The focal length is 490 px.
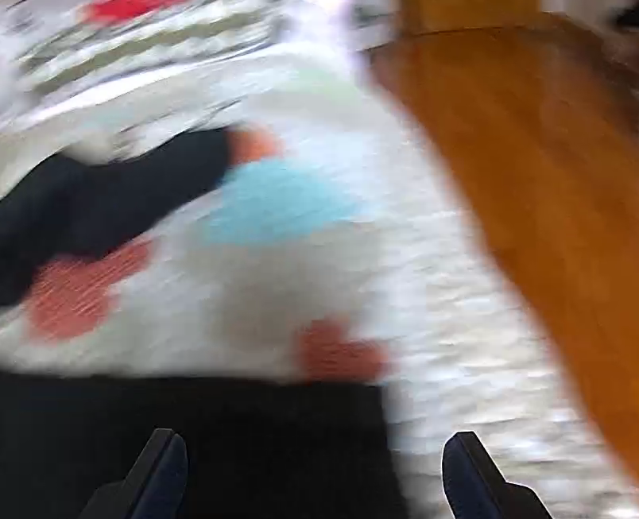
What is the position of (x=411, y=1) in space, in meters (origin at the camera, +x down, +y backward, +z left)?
(-1.470, -2.474, -0.516)

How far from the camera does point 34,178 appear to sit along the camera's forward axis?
33.5cm

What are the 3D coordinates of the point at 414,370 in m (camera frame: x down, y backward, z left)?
(0.049, -0.213, -0.043)

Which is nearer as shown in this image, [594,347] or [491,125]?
[594,347]

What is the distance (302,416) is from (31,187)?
0.898 feet

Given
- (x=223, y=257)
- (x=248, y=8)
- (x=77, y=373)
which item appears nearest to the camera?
(x=77, y=373)

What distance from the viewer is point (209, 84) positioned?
0.53 meters

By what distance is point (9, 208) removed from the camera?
0.30m

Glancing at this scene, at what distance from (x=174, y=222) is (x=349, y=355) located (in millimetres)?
150

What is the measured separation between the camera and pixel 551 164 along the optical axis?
1.35 metres

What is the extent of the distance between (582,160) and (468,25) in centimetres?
160.7

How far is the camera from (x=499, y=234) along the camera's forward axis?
113.7cm

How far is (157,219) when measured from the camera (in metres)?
0.30

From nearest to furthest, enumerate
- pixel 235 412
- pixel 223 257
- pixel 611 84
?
1. pixel 235 412
2. pixel 223 257
3. pixel 611 84

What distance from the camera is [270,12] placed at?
625mm

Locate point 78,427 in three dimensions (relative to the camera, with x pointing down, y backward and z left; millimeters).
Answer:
(74, -194, 110)

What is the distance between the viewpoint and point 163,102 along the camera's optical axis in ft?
1.70

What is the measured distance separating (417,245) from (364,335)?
0.09 m

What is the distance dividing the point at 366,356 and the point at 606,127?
171.2 cm

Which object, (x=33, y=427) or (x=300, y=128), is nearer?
(x=33, y=427)

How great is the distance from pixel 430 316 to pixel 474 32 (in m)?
2.79

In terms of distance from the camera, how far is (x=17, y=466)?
0.18m

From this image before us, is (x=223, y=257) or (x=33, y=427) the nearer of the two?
(x=33, y=427)
